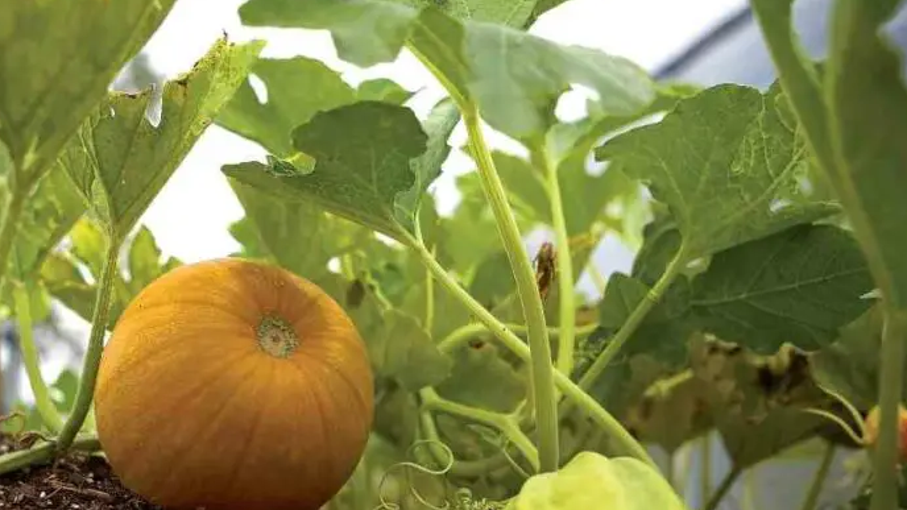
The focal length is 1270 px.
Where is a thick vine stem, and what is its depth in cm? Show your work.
Position in the image: (524, 290)
Opposite edges: (472, 104), (558, 465)
Size in pixels = sqrt((558 - 472)^2 + (465 - 104)^2) = 371 px
Physical size: about 22.0 cm
Distance from the camera = focal length * physical size / size in pixels = 1270 * 22.0 / 371 = 75.3 cm
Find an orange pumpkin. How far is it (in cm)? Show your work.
Position in the image: (234, 396)
Opposite edges: (100, 363), (368, 431)
Size in pixels = sqrt((368 - 100)^2 + (431 - 363)^2) = 276 px
Physical size: about 16.7 cm
Distance from the camera = focal length * physical size / size in pixels = 1270 * 16.7 / 276 = 76.8 cm
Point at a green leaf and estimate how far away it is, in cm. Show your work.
Position in the image: (463, 54)
Opposite edges: (248, 1), (649, 99)
Size in pixels = sqrt((649 - 248)^2 + (99 - 1)^2) = 413 px
Physical size: about 20.5 cm
Distance from the camera = focal length * physical size / size in pixels = 1270 * 20.5 / 413 = 63.0 cm
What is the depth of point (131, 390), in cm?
76.7
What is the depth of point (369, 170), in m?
0.731
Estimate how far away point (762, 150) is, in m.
0.781
